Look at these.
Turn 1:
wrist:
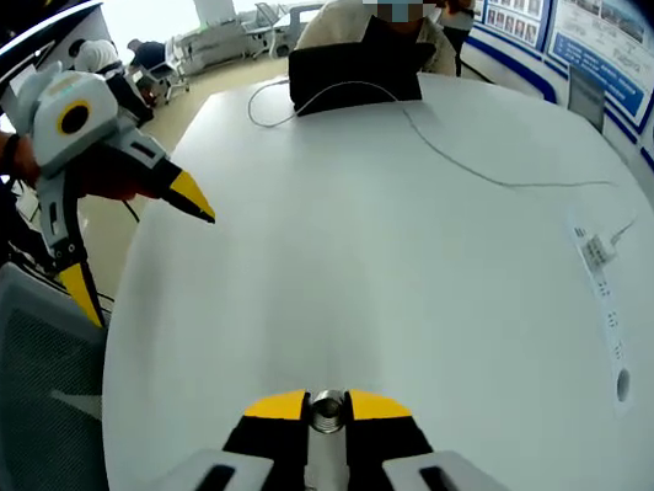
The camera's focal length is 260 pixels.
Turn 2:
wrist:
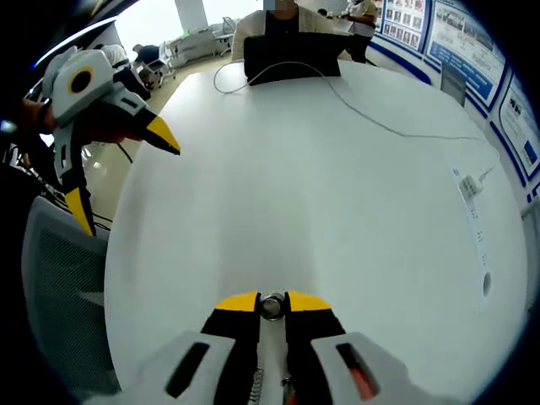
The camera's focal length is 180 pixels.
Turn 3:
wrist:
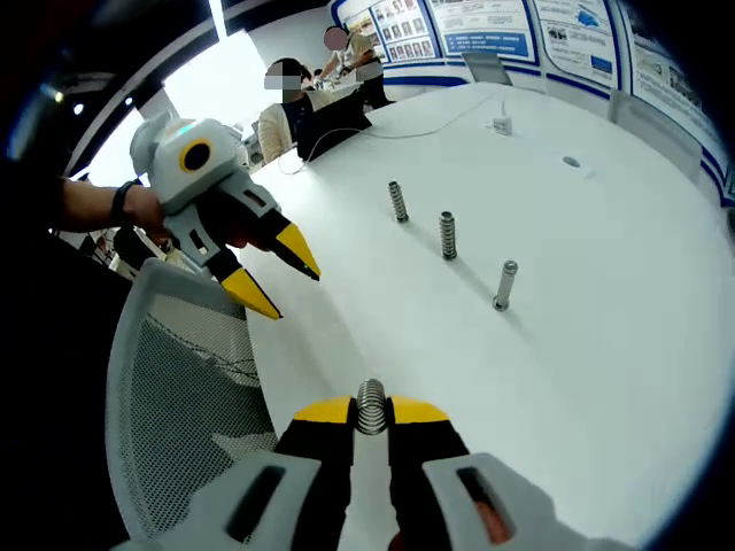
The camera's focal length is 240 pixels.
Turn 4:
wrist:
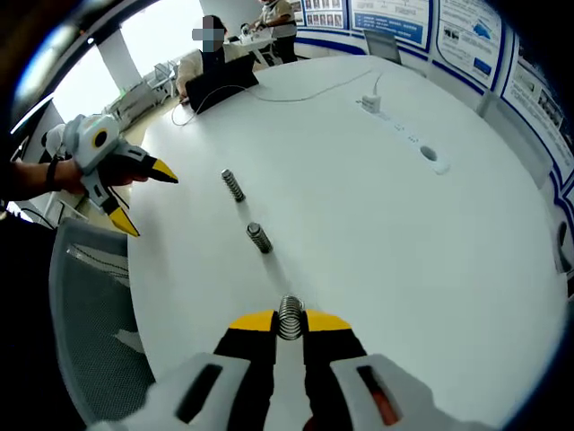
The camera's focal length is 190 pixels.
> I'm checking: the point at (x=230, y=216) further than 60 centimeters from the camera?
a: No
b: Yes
a: No
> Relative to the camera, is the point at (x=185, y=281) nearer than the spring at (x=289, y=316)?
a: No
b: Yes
a: No
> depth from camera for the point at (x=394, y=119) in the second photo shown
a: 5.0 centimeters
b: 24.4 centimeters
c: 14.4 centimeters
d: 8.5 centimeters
b: 24.4 centimeters
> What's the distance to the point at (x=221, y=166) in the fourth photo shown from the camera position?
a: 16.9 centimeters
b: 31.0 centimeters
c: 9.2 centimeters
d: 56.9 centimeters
b: 31.0 centimeters
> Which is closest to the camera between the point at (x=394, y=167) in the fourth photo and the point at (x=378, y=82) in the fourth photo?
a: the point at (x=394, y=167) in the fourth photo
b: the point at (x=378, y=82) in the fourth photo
a: the point at (x=394, y=167) in the fourth photo
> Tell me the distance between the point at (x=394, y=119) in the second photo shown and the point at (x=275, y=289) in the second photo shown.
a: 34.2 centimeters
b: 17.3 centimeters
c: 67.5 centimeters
a: 34.2 centimeters
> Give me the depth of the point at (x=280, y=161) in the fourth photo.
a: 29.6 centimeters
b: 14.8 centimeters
a: 29.6 centimeters
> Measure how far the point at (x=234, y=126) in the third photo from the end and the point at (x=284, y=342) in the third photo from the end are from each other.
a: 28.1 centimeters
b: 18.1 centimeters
a: 28.1 centimeters
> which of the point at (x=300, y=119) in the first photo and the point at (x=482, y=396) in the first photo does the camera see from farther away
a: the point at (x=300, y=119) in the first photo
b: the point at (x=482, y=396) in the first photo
a: the point at (x=300, y=119) in the first photo
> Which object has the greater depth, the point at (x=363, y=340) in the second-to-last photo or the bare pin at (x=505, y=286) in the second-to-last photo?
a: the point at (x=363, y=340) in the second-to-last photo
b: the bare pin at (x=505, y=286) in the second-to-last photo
a: the point at (x=363, y=340) in the second-to-last photo
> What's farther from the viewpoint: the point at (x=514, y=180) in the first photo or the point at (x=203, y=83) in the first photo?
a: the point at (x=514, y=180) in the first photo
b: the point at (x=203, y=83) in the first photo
b: the point at (x=203, y=83) in the first photo
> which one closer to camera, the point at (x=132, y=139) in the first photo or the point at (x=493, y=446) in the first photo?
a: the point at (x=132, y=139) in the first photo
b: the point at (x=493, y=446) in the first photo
b: the point at (x=493, y=446) in the first photo
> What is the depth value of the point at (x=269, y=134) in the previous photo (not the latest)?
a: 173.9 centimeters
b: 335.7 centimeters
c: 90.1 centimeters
c: 90.1 centimeters
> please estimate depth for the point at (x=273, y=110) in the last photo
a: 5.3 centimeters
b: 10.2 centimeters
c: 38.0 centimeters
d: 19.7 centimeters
c: 38.0 centimeters
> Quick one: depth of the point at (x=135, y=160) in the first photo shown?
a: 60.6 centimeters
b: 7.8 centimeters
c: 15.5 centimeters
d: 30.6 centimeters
c: 15.5 centimeters
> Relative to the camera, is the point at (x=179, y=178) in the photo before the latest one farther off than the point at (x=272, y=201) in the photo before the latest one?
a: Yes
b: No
b: No
